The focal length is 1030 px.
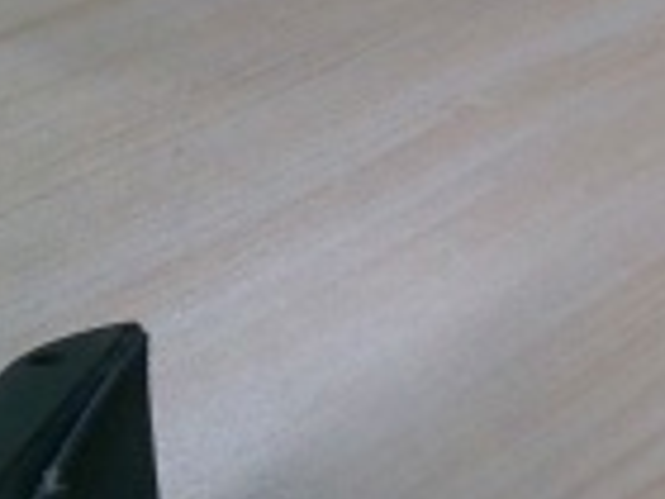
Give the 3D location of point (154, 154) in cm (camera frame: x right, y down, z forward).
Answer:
(-2.6, -1.4, 15.7)

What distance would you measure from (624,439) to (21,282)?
0.287 ft

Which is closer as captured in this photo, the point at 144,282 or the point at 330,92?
the point at 144,282

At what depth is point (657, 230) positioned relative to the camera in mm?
166

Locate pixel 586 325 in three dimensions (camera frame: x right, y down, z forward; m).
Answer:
(0.039, 0.012, 0.155)

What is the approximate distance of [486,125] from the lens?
17.0 cm

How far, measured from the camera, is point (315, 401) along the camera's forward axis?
14.1cm

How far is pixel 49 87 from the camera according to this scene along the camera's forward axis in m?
0.160

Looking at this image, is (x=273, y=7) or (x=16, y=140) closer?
(x=16, y=140)

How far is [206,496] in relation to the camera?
13.3cm

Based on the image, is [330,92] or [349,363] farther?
[330,92]

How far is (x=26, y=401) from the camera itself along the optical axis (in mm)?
83

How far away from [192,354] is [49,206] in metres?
0.030

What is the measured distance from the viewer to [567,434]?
0.145 metres

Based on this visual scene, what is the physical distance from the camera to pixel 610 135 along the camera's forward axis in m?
0.174

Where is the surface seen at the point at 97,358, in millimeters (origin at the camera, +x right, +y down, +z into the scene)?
(-20, 10, 90)

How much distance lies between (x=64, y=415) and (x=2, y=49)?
9.5 centimetres

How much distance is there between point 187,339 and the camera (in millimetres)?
143

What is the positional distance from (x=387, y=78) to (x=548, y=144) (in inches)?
1.14

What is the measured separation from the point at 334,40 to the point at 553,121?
39 mm
